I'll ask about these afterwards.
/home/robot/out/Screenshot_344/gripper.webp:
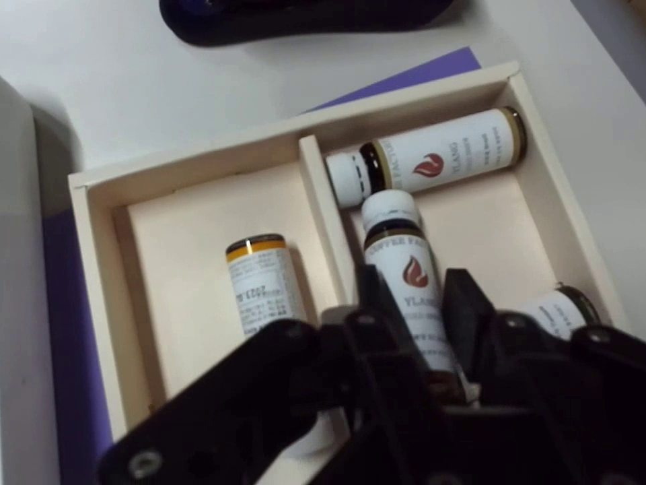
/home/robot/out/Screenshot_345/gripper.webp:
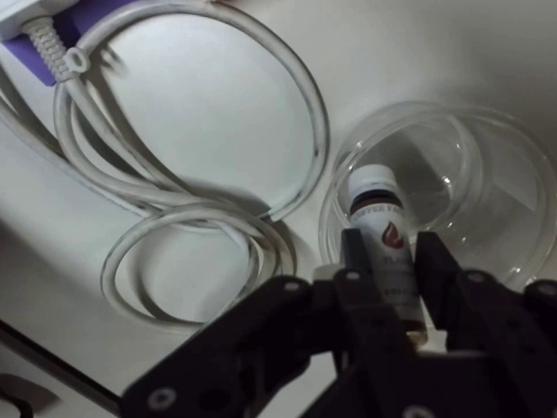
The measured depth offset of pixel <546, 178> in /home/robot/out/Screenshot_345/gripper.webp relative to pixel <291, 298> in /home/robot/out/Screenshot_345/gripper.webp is 5.8 inches.
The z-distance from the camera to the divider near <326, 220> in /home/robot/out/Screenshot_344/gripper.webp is 7.8 inches.
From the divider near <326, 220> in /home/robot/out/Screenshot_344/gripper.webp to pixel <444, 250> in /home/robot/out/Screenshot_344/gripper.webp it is 2.0 inches.
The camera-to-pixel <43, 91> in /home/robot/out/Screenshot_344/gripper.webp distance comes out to 8.8 inches.
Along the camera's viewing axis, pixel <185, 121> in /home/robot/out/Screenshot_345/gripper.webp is 10.0 inches out.
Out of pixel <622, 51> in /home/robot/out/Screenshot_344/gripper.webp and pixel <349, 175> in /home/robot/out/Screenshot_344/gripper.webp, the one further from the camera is pixel <622, 51> in /home/robot/out/Screenshot_344/gripper.webp.
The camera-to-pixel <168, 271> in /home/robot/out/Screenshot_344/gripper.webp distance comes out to 8.0 inches.
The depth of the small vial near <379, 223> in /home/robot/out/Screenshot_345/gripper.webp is 6.8 inches.
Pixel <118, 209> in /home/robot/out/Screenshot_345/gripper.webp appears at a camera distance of 11.0 inches.
